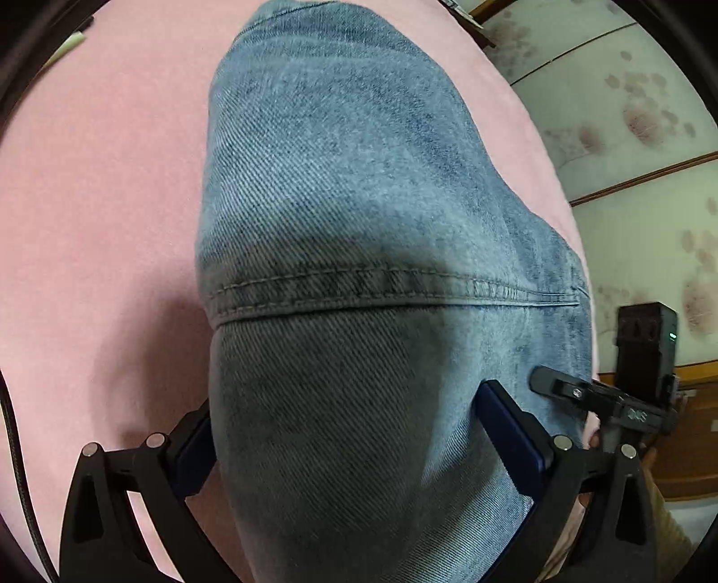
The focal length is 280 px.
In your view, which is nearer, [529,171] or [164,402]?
[164,402]

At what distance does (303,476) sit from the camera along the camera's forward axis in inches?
2.39

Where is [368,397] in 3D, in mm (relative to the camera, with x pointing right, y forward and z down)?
(3, 69, 25)

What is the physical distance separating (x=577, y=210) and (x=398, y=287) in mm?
1191

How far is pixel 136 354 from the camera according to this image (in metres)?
0.078

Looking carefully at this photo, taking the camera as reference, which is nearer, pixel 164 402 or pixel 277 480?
pixel 277 480

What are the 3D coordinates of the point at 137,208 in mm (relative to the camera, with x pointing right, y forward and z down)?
(-90, 81, -38)

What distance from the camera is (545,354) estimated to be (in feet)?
0.548

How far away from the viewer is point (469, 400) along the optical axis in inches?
3.79

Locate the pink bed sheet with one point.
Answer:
(98, 225)

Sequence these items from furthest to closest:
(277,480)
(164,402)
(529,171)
1. (529,171)
2. (164,402)
3. (277,480)

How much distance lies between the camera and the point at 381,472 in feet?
0.220

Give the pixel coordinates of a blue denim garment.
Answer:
[360,201]

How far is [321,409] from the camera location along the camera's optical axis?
65 mm

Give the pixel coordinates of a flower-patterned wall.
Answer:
[628,112]

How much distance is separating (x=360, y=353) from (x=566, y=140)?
1312mm

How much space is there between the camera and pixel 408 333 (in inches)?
3.02

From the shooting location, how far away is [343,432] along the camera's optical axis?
0.214 ft

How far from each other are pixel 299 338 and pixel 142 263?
74 mm

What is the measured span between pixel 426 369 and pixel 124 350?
0.108 metres
